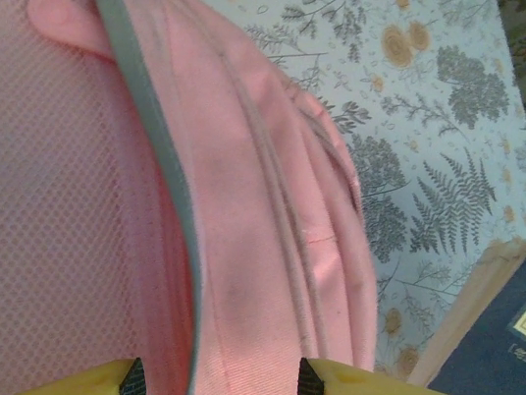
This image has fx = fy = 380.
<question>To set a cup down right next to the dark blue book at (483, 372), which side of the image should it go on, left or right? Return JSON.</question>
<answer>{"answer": "right"}</answer>
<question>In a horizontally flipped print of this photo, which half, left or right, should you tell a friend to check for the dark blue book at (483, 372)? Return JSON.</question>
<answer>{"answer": "left"}</answer>
